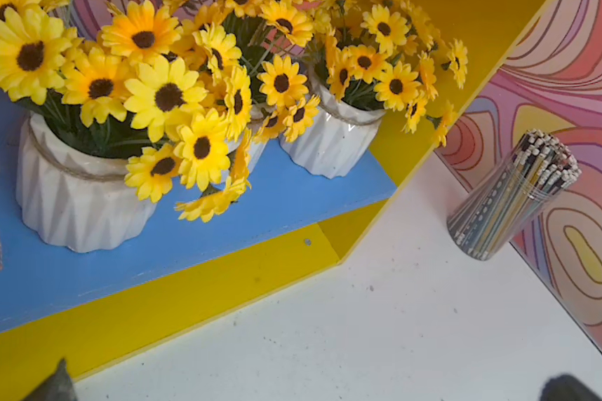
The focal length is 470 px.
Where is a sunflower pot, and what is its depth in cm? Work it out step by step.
Position in the image: (85, 212)
Opposite edges: (18, 166), (143, 229)
Span in the image = sqrt((143 - 18)**2 + (229 - 166)**2) = 140 px
True span ~ 8.3 cm
Distance = focal length * true span / span in the image = 470 * 8.3 / 140 = 27.9 cm
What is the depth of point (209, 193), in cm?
25.7
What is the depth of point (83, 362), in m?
0.386
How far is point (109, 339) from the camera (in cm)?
40.5
